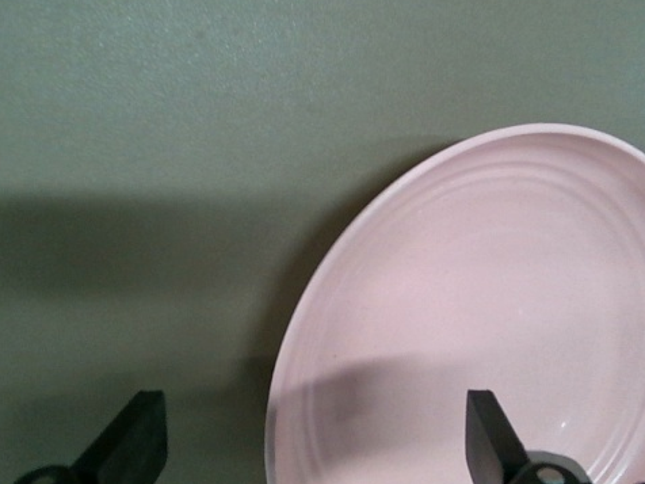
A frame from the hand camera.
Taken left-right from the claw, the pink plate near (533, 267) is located 8.4 cm to the right.
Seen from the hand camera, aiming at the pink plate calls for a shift up.
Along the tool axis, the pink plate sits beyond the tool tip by 5.0 cm.
